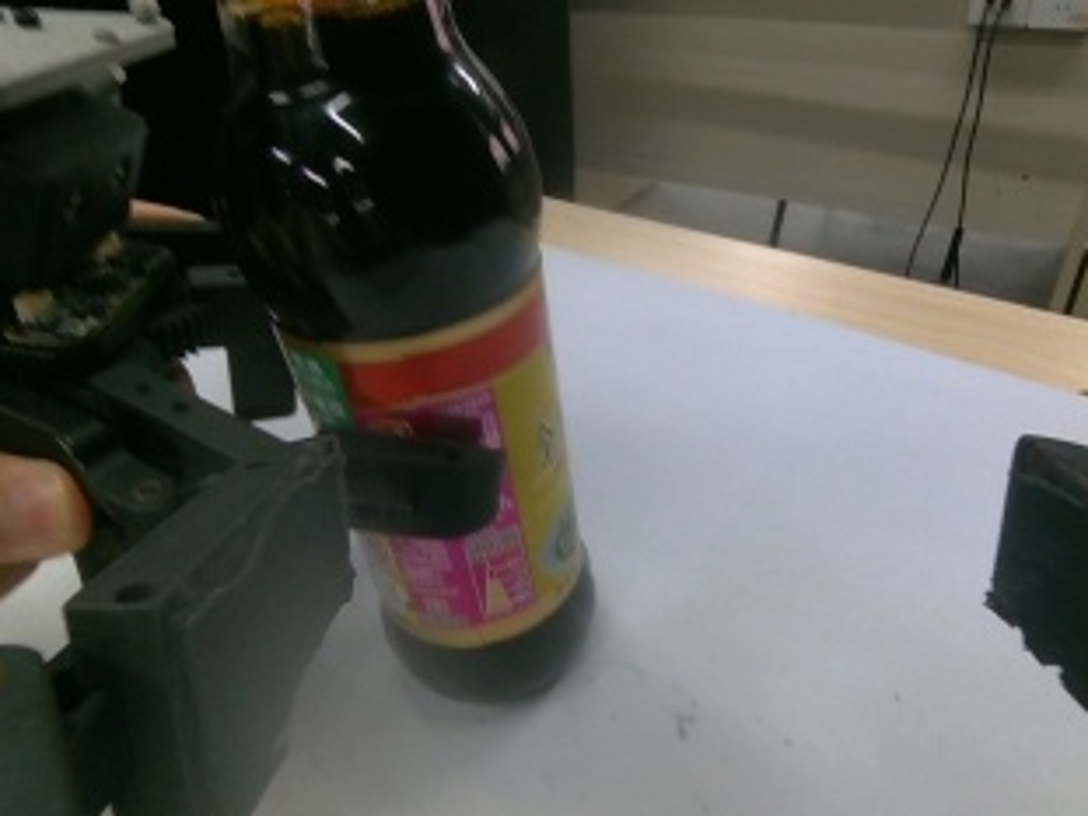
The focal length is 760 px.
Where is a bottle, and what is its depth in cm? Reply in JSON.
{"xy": [376, 162], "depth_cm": 13.2}
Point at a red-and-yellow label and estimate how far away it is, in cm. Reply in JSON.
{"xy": [474, 586], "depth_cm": 19.0}
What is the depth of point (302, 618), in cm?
7.9
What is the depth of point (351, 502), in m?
0.16
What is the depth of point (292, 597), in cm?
7.7
